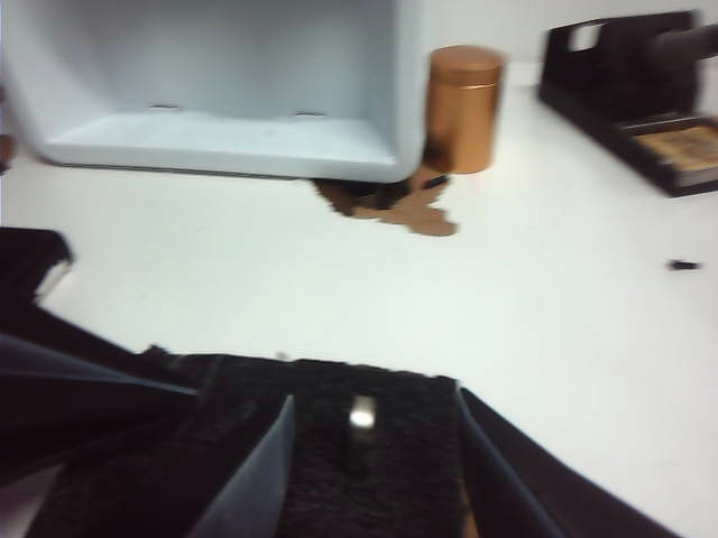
Prompt: In the actual world, pixel (186, 442) is how far from pixel (411, 430)?
Response: Approx. 2.6 inches

Prompt: How far are pixel (36, 420) and pixel (213, 346) from each other?
Response: Approx. 4.1 inches

Prompt: What's the distance to pixel (213, 346) from the camera position?
Response: Approx. 8.3 inches

